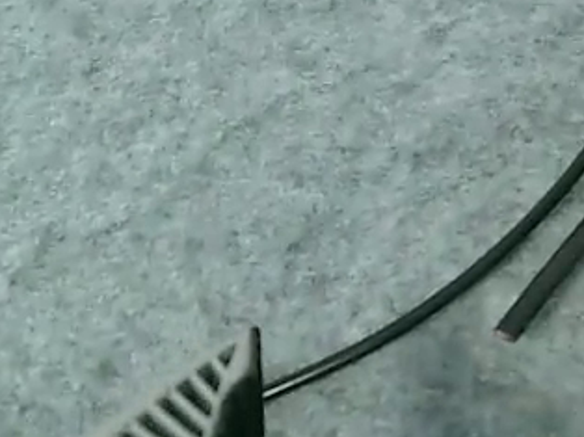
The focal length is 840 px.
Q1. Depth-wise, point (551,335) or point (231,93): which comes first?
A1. Point (551,335)

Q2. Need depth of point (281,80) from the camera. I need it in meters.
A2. Approx. 0.231 m

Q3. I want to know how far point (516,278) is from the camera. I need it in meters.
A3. Approx. 0.177 m

